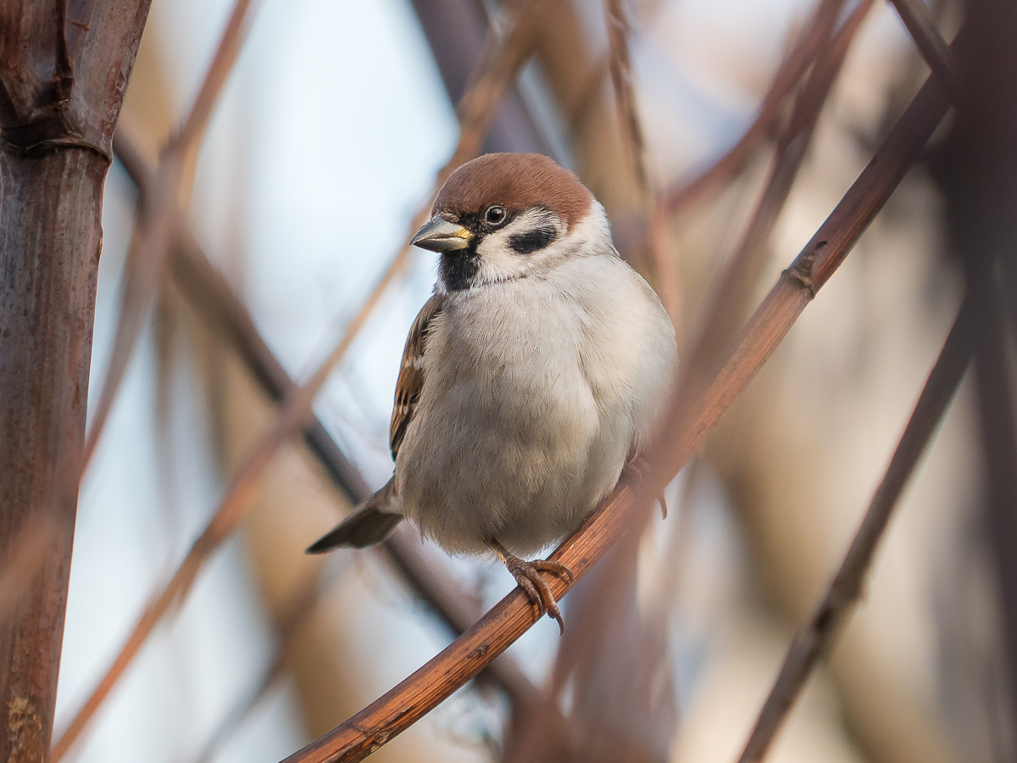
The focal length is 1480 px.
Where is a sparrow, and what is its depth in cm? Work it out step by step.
Pixel: (519, 373)
Opposite edges: (482, 548), (559, 169)
Size in pixels = √((559 - 482)² + (548 - 169)²) = 387 px
Physical size ≈ 9.0 cm
Depth = focal length × physical size / size in pixels = 1480 × 9.0 / 387 = 34.4 cm
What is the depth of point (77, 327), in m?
0.212
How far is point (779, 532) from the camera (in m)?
0.371
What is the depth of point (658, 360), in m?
0.338
